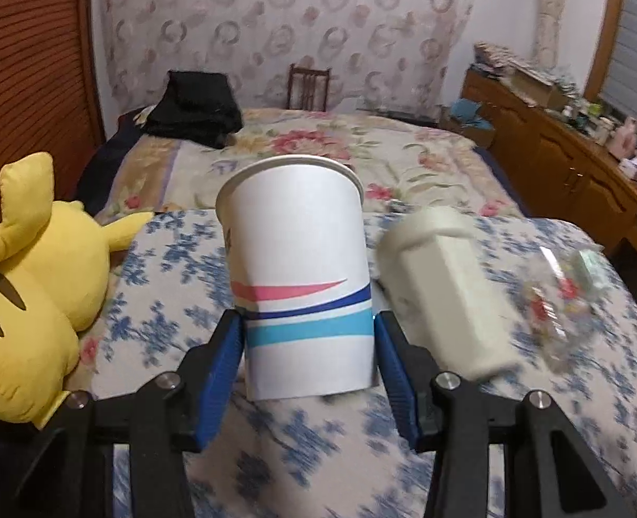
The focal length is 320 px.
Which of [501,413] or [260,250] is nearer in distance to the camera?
[501,413]

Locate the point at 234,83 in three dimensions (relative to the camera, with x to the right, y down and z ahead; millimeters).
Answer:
(-504, -1048, 1684)

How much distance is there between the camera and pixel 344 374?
9.7 cm

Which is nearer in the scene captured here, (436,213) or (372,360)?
(372,360)

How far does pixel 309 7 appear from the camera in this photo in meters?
1.426

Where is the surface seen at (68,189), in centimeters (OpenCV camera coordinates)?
(-72.6, -18.7, 71.1)

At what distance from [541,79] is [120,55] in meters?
2.410

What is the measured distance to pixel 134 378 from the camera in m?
0.191

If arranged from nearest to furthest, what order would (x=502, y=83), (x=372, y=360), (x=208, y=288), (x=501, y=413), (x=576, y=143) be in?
(x=501, y=413) → (x=372, y=360) → (x=208, y=288) → (x=576, y=143) → (x=502, y=83)

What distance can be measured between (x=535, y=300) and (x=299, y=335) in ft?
0.965

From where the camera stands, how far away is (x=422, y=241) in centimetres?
22.8

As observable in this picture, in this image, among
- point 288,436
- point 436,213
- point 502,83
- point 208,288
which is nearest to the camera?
point 288,436

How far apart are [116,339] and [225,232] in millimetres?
163

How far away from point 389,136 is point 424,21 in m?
1.091

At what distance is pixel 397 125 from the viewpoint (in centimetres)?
129.0

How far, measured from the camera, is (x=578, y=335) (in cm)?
22.6

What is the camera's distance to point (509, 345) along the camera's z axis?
173 mm

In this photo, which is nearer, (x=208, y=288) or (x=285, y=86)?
(x=208, y=288)

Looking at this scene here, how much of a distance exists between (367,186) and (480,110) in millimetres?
1458

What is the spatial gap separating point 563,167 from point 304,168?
1654mm

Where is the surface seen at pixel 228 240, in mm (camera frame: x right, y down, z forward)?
(-35, -7, 121)

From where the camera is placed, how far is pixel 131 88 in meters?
1.540

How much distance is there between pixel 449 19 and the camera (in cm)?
149.4
